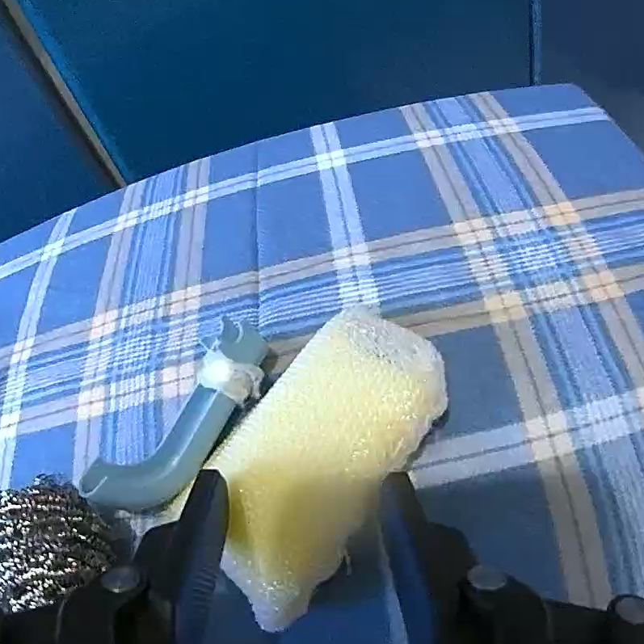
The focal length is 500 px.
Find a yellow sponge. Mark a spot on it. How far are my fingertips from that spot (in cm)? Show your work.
Where the fingertips would meet: pixel (311, 495), depth ≈ 12.9 cm
Yellow sponge: pixel (307, 464), depth ≈ 12.4 cm
Forward = object depth - fingertip depth = 12.4 - 12.9 = -0.5 cm
Right of the fingertips ≈ -0.1 cm
Down from the fingertips ≈ -1.0 cm
Total distance = sqrt(forward^2 + right^2 + down^2) = sqrt((-0.5)^2 + (-0.1)^2 + (-1.0)^2) = 1.1 cm
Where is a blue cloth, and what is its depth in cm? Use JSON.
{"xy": [621, 442], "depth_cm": 12.3}
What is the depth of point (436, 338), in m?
0.157
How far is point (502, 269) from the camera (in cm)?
16.4
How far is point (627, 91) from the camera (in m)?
0.535
